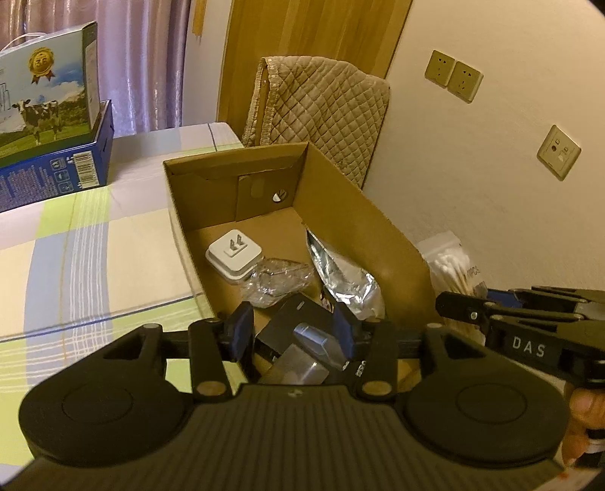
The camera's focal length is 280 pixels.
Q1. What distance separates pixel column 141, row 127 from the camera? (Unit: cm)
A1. Somewhere near 126.0 cm.

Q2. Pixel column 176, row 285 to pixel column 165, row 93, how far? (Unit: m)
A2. My estimate is 1.247 m.

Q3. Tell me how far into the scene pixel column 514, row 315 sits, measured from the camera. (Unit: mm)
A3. Close to 124 mm.

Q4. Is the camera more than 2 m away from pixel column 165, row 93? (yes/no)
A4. no

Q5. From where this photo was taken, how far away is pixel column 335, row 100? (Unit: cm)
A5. Somewhere near 68.5 cm.

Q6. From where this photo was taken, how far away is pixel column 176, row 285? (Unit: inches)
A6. About 13.5 in from the camera.

